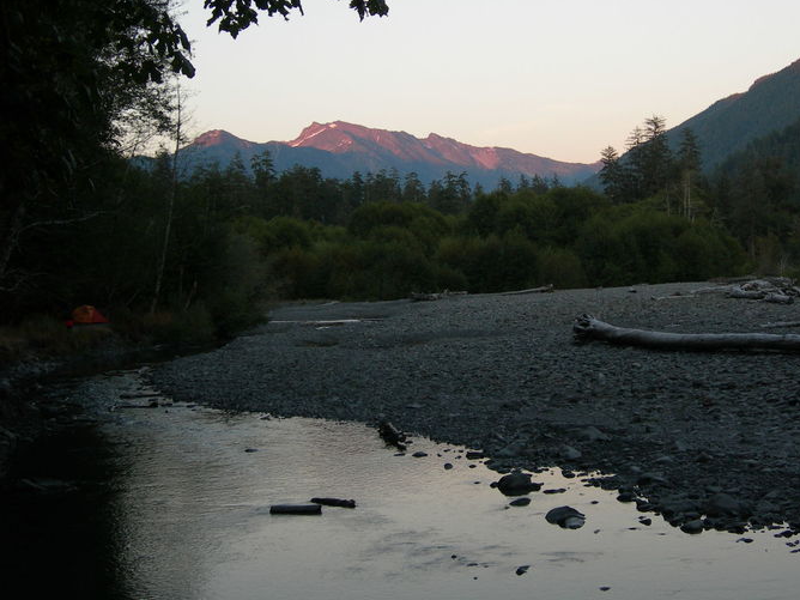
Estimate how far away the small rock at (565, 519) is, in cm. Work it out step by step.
Edges: (547, 511), (584, 525)
Real size ≈ 35.0 cm
Size in pixels = √((584 − 547)² + (525 − 511)²) = 40 px
Focal length ≈ 790 px
Distance = focal length × real size ÷ size in pixels = 790 × 35.0 ÷ 40 = 691.2 cm
